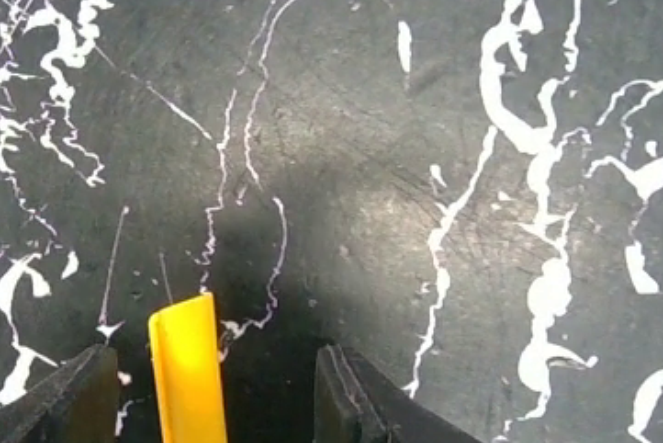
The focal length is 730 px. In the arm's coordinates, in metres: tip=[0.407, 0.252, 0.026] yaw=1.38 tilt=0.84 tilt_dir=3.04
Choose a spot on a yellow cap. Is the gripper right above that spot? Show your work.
Yellow cap: at (186, 357)
Going straight down, the gripper lands at: (215, 358)
Offset right in the image ≈ -0.006 m
Offset up in the image ≈ 0.000 m
Image right, in the arm's axes = (cos(yaw), sin(yaw)) = (cos(1.38), sin(1.38)) = (0.190, 0.982)
Image up, in the arm's axes = (-sin(yaw), cos(yaw)) = (-0.982, 0.190)
Move = offset right × image right + offset up × image up = -0.006 × (0.190, 0.982) + 0.000 × (-0.982, 0.190) = (-0.001, -0.006) m
Goal = tip + move = (0.407, 0.252) + (-0.001, -0.006) = (0.406, 0.246) m
Length of the move = √((-0.001)² + (-0.006)²) = 0.006 m
Lined up (within 0.02 m)? 0.006 < 0.02, so yes
